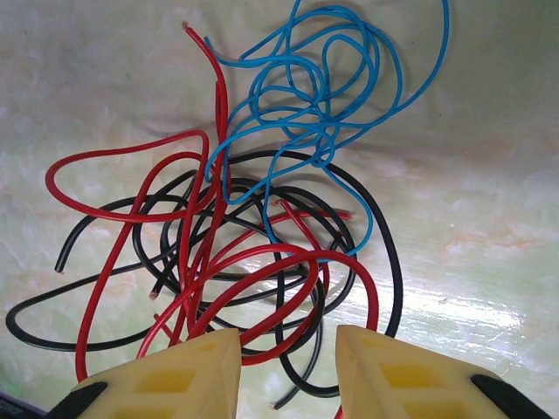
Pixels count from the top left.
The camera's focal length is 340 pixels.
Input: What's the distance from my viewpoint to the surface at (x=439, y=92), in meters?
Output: 0.142 meters.
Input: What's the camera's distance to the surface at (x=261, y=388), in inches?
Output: 8.4 inches.
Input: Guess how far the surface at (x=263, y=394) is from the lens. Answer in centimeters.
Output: 21.3 centimeters.
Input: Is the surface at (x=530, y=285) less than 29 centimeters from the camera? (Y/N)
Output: Y.
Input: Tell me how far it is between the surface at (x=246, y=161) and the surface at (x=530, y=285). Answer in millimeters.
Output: 143 millimeters.
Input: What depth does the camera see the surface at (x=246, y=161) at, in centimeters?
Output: 18.2 centimeters.
